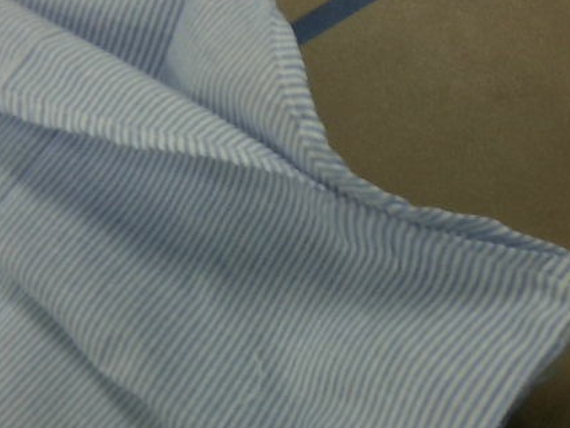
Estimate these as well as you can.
Input: depth check: the point at column 10, row 303 vs the point at column 128, row 105, which is farther
Reply in plain English.
Output: Between the point at column 10, row 303 and the point at column 128, row 105, the more distant from the lens is the point at column 10, row 303.
Input: depth check: the point at column 14, row 190 vs the point at column 118, row 120, which is farther
Reply in plain English.
Output: Between the point at column 14, row 190 and the point at column 118, row 120, the more distant from the lens is the point at column 14, row 190.
Input: How far from the point at column 514, row 164 is the point at column 128, row 105 (millimetres)? Reply in plain English.
Output: The point at column 128, row 105 and the point at column 514, row 164 are 113 millimeters apart.
